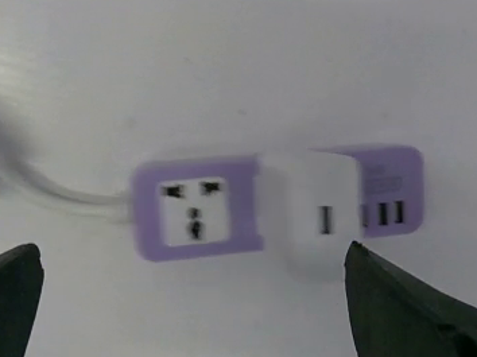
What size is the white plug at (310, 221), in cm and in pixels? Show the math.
Real span ≈ 5.3 cm
Edges: (310, 151), (310, 279)
Span in pixels = 279 − 151 = 128 px
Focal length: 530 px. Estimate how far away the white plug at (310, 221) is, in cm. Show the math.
Distance from the camera = focal length × real span / span in pixels = 530 × 5.3 / 128 = 21.9 cm
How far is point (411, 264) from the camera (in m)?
0.324
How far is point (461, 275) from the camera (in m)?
0.330
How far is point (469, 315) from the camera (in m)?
0.093
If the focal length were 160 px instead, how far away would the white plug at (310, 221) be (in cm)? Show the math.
Distance from the camera = focal length × real span / span in pixels = 160 × 5.3 / 128 = 6.6 cm
